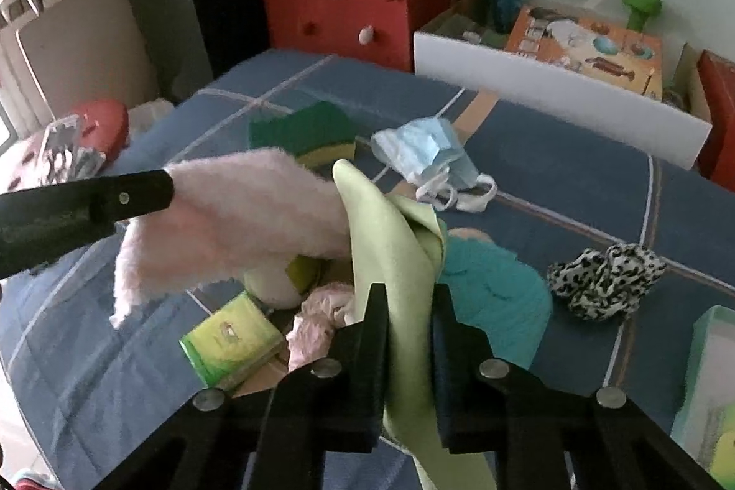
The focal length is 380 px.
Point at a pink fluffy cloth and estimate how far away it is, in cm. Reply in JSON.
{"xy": [250, 211], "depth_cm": 18.2}
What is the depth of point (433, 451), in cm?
9.0
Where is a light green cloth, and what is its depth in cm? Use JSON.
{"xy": [398, 242], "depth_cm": 12.0}
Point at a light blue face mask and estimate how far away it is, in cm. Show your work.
Pixel: (426, 152)
Edge pixels: (415, 184), (459, 141)
Apparent span = √((459 - 415)² + (184 - 141)²) = 62 px
Real span ≈ 5.2 cm
Depth = focal length × real span / apparent span = 380 × 5.2 / 62 = 31.9 cm
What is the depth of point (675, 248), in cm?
27.2
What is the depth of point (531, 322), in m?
0.160
